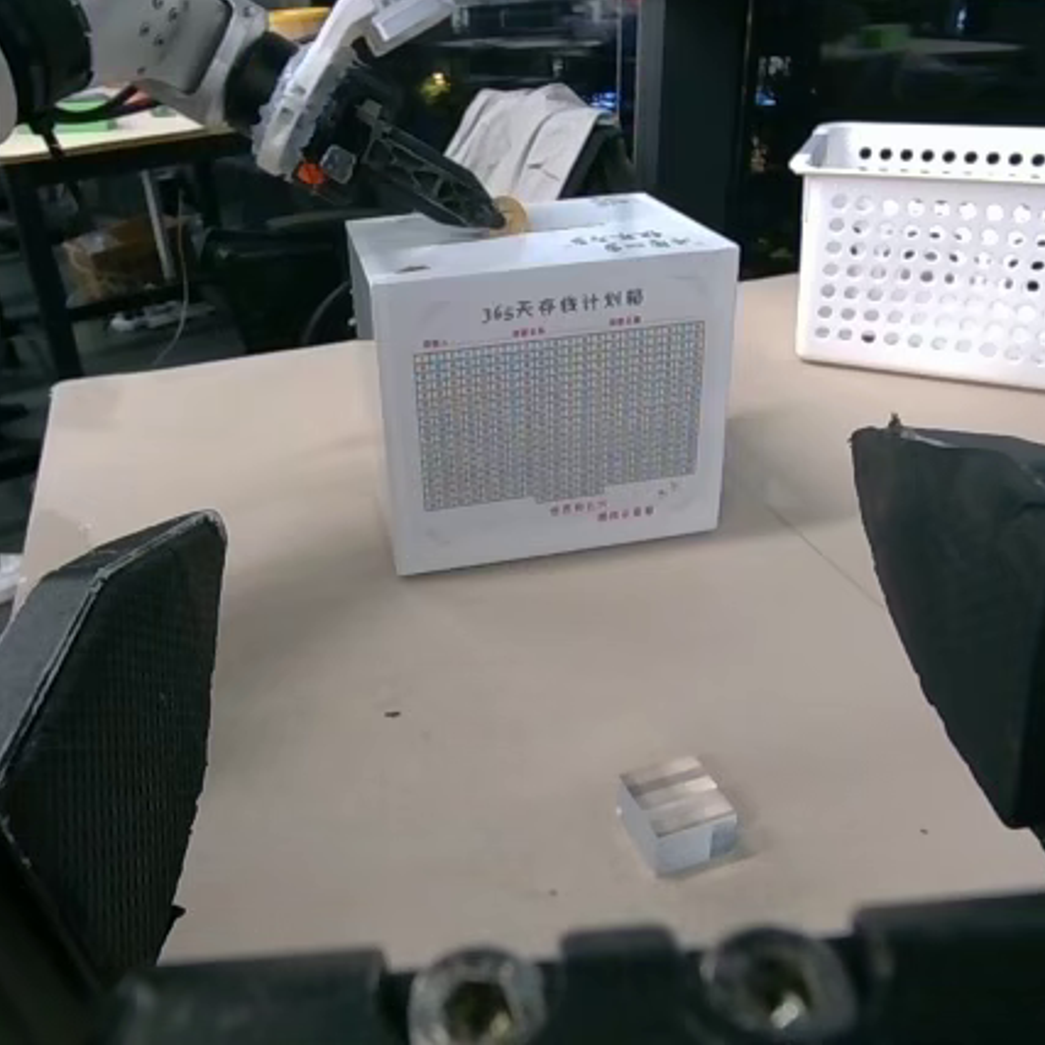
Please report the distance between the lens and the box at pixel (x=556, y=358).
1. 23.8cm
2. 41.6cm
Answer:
2
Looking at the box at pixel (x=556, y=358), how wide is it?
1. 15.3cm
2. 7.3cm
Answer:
1
